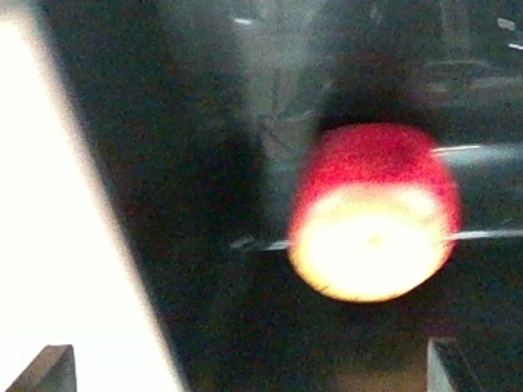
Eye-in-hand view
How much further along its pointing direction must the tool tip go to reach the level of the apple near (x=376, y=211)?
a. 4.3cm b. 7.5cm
b. 7.5cm
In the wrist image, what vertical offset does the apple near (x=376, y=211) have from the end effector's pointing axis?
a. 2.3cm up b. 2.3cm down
a. 2.3cm up
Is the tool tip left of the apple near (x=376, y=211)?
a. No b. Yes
b. Yes
